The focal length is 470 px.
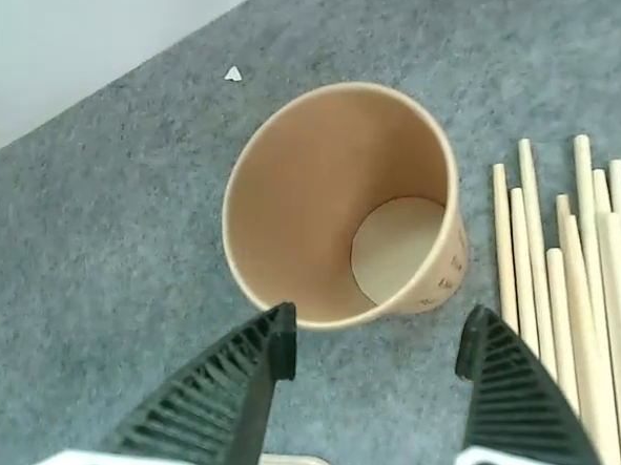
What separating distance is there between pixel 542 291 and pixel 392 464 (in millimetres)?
98

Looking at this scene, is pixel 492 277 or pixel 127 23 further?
pixel 127 23

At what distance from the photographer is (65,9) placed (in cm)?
29.8

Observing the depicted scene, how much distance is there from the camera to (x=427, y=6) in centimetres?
25.4

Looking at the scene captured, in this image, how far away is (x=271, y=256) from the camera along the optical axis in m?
0.168

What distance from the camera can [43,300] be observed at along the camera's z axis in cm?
34.7

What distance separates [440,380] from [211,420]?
0.141 meters

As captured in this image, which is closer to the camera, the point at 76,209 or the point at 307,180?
the point at 307,180

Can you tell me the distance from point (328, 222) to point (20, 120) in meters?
0.303

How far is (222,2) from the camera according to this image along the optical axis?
31.1 cm

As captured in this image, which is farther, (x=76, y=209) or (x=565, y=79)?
(x=76, y=209)

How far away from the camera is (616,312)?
0.579ft

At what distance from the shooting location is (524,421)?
8.6 centimetres

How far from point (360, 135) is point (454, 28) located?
0.112 metres

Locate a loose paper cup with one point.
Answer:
(340, 205)

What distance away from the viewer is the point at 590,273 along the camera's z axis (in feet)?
0.602

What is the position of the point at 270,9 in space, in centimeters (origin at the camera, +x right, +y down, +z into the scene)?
(-2.6, -14.4, 30.8)

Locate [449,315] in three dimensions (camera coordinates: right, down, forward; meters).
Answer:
(0.062, 0.037, 0.209)
